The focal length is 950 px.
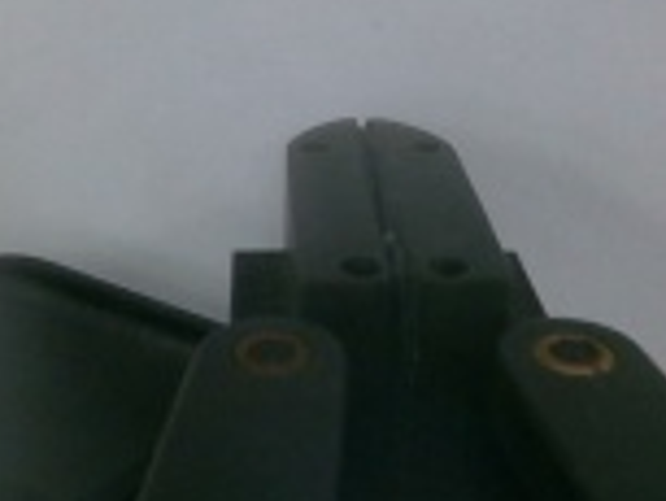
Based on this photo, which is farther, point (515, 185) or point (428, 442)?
point (515, 185)

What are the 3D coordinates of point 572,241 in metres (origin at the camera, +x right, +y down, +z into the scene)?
(0.028, -0.001, 0.113)

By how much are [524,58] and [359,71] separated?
0.81 inches

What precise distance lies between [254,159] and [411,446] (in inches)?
2.03

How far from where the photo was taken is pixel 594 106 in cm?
11.6

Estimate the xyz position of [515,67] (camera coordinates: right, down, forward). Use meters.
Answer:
(0.023, -0.023, 0.117)

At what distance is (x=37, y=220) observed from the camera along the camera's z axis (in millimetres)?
118

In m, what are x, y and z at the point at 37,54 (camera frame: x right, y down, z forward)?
(-0.040, -0.026, 0.122)

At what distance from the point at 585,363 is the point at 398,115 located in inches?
2.10

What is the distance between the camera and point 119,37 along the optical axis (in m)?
0.122

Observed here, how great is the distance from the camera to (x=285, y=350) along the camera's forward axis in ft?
0.237

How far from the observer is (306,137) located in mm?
107

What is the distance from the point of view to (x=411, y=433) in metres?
0.076

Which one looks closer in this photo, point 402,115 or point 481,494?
point 481,494

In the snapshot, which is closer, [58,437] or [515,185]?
[58,437]

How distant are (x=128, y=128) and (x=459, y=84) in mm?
42

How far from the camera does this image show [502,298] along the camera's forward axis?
0.077 meters

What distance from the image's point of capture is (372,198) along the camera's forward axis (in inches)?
3.41

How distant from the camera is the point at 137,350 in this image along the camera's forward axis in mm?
92

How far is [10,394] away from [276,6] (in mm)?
60

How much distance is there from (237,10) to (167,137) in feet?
0.063
